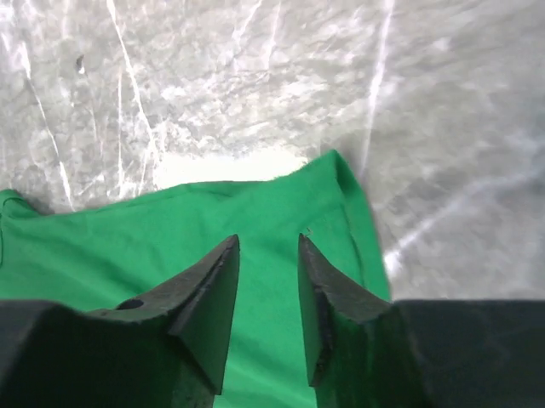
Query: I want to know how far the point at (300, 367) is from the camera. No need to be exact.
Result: around 26 centimeters
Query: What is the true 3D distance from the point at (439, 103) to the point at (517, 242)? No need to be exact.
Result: around 10 centimeters
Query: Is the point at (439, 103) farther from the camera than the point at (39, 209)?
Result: no
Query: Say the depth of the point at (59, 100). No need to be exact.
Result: around 29 centimeters
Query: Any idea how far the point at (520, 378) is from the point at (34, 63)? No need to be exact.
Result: around 38 centimeters
